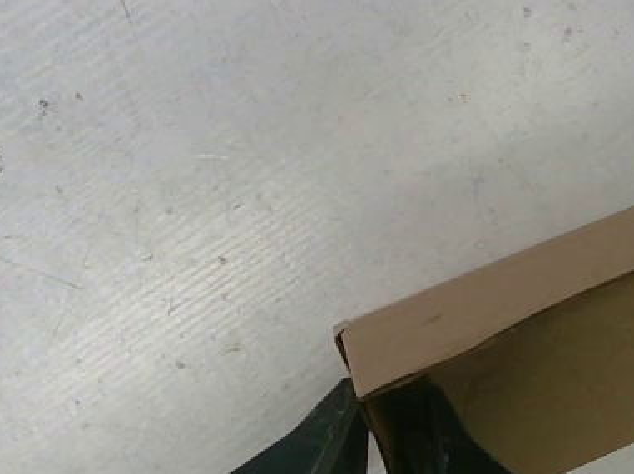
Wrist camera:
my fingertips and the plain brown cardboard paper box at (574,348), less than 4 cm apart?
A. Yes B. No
B.
